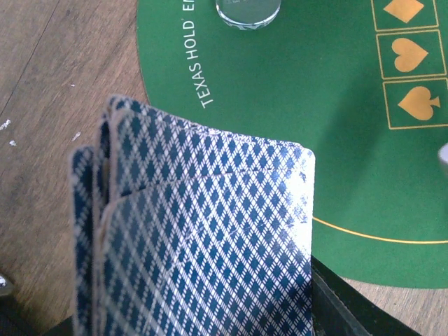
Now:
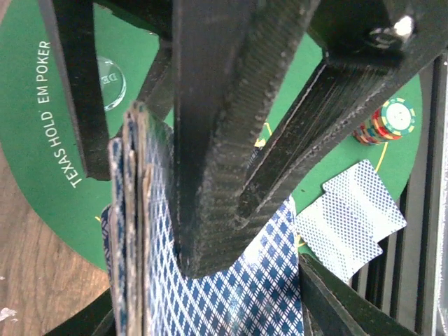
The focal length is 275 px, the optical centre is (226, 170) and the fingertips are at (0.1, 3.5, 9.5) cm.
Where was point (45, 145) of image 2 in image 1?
[181, 56]
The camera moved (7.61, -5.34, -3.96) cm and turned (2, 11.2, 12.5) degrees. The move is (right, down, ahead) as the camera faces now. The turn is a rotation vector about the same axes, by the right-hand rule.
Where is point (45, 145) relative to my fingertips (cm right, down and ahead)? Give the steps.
Same point in image 1: (181, 56)
Lens distortion: small
Without the rotation = (181, 56) rotated by (-2, -11.2, -12.5) degrees = (100, 79)
Disparity in y = 79 - 145 = -66 px
Pixels from centre = 79 - 170 = -91 px
Depth = (focal length * move down - pixels from centre * move ahead) / disparity = (275 * (-5.34) - (-91) * (-3.96)) / (-66) = (-1468.5 - 360.36) / (-66) = -1828.86 / (-66) = 27.7 cm
Right of the camera: about -18.5 cm
Down from the camera: about -2.6 cm
From the fingertips = (right, down, depth) - fingertips = (-18.5, -2.6, 27.7) - (0.1, 3.5, 9.5) = (-18.6, -6.1, 18.2) cm
Between the fingers? no
